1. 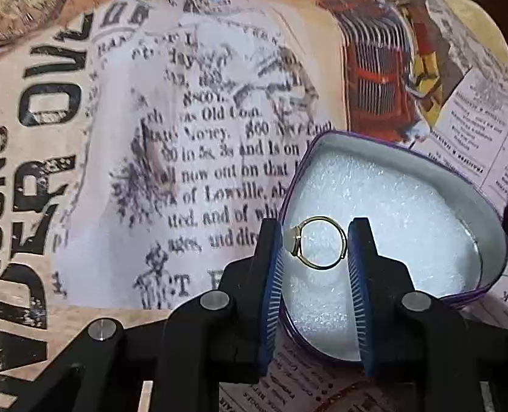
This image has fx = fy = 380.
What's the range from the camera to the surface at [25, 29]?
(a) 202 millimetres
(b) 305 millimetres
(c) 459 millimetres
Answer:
(b) 305 millimetres
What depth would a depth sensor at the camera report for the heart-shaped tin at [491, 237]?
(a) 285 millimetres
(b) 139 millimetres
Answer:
(b) 139 millimetres
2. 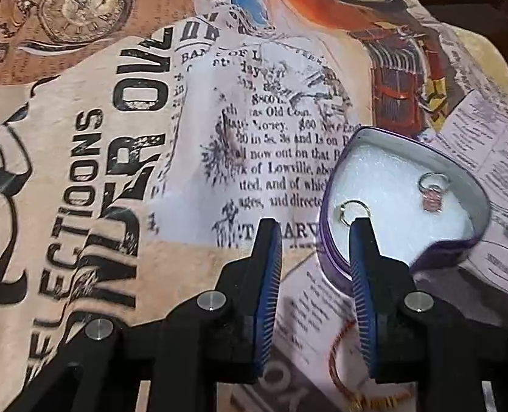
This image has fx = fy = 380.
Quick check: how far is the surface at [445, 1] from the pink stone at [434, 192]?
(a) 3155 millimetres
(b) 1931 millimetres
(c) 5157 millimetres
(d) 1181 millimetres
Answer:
(b) 1931 millimetres
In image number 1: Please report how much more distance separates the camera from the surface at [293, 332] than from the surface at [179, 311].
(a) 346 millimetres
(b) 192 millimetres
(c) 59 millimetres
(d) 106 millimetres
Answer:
(c) 59 millimetres
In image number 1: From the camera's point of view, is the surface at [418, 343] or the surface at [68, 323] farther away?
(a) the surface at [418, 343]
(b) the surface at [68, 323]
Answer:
(b) the surface at [68, 323]
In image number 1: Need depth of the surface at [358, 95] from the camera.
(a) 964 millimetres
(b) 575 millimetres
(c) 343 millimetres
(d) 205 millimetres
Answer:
(d) 205 millimetres
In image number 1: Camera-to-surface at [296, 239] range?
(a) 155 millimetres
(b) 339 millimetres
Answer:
(a) 155 millimetres
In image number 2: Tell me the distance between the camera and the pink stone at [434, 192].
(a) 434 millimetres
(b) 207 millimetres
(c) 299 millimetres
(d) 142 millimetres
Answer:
(b) 207 millimetres
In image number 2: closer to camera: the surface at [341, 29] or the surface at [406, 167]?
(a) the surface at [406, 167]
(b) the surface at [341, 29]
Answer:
(a) the surface at [406, 167]
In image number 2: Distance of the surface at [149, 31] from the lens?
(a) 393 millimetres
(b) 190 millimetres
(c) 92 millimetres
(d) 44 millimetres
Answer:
(a) 393 millimetres
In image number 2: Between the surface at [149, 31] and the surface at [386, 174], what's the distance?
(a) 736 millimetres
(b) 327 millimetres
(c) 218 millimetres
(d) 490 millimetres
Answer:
(b) 327 millimetres
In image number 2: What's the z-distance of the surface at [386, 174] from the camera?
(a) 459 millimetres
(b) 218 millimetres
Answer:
(b) 218 millimetres
